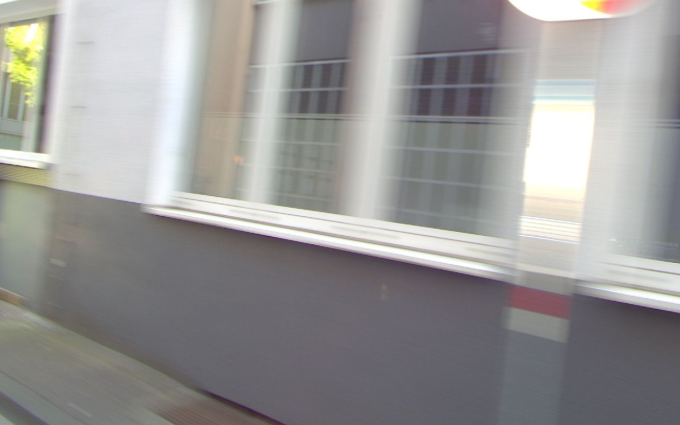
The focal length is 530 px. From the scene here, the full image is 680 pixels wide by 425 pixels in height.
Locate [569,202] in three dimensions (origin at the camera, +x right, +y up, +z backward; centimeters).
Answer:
(105, 5, -234)

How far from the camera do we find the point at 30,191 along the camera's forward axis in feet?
18.2

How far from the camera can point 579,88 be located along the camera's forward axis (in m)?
2.32

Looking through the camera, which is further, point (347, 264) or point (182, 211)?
point (182, 211)

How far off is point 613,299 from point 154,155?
134 inches

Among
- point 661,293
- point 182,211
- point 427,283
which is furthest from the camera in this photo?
point 182,211

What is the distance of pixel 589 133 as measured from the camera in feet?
7.60

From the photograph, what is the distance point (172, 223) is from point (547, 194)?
2768 mm

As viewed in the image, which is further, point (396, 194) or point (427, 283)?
point (396, 194)

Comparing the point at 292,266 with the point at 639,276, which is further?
the point at 292,266

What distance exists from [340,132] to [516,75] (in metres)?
5.27

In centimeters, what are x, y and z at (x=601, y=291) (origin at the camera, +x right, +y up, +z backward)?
(112, -33, -217)

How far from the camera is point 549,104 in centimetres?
242

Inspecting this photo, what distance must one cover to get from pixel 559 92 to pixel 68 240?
436 centimetres

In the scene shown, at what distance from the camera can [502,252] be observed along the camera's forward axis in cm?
266

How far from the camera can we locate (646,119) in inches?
89.6

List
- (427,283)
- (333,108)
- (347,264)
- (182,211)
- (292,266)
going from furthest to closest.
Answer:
(333,108), (182,211), (292,266), (347,264), (427,283)

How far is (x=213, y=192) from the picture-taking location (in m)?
4.14

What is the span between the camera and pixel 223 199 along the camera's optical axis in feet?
13.3

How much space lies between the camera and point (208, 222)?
3.93 meters

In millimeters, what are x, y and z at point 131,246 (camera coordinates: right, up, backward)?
(-1606, -256, -4350)

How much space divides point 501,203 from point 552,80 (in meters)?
0.63

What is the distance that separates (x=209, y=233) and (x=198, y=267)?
0.25 metres
